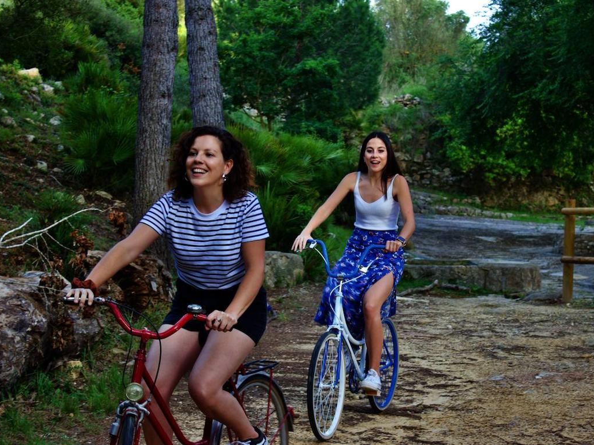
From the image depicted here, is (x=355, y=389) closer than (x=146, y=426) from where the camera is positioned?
No

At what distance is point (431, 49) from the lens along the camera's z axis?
1747 inches

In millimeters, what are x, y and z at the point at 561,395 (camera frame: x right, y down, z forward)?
(1871, 1226, 5492)

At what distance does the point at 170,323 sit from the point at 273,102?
20424 millimetres

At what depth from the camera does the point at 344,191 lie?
17.3 ft

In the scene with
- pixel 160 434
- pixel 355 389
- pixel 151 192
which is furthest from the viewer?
pixel 151 192

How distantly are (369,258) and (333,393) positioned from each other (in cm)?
92

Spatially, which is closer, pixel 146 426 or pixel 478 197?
pixel 146 426

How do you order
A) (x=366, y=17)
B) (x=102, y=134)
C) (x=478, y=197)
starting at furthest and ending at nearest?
(x=478, y=197), (x=366, y=17), (x=102, y=134)

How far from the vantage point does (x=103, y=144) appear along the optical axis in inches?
453

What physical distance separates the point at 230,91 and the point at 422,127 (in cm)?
1401

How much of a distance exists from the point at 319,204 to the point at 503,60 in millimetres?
11481

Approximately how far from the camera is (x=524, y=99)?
75.0ft

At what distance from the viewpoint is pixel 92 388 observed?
209 inches

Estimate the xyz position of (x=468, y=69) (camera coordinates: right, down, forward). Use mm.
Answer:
(5967, -5333, 27142)

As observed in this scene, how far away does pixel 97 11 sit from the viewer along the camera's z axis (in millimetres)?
21536

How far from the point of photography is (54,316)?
541cm

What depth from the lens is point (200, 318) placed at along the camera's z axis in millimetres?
2701

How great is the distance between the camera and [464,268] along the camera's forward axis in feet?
40.3

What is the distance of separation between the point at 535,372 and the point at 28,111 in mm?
10438

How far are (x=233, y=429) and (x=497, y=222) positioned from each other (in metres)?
25.9

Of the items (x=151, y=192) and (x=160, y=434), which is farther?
(x=151, y=192)

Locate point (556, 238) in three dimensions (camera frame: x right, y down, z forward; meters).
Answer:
(6.59, 0.42, 19.68)
